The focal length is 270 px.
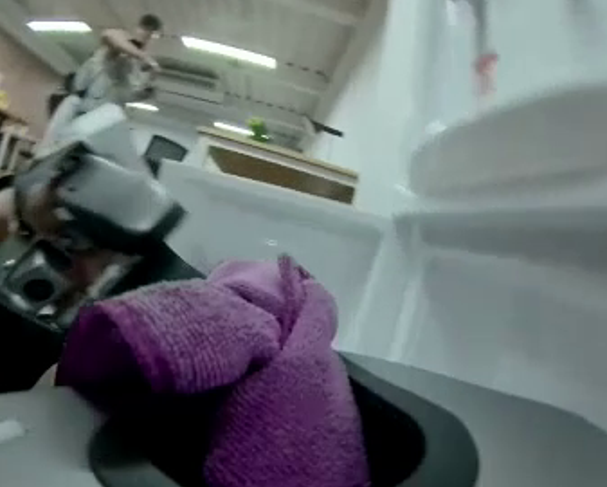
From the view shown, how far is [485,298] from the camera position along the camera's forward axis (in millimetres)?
209

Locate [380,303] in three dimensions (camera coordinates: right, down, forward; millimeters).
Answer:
(85, 67, 292)

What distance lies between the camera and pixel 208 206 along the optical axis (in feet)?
0.977

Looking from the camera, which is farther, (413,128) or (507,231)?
(413,128)

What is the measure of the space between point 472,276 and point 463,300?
2.5cm

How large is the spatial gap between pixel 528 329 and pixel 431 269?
0.120m

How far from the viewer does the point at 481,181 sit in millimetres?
164

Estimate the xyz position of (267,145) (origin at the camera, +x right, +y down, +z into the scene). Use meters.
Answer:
(-0.173, -0.472, 1.246)

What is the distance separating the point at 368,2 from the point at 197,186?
2846 millimetres

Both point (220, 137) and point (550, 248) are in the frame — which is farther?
point (220, 137)

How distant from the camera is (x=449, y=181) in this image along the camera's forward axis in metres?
0.195

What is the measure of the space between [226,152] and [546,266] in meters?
1.347

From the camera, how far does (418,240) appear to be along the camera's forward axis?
0.283 m

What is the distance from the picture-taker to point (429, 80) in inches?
10.41

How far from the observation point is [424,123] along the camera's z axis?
10.64 inches

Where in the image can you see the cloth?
(242, 377)

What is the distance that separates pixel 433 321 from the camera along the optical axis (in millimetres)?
272

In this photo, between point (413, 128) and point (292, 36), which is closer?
point (413, 128)
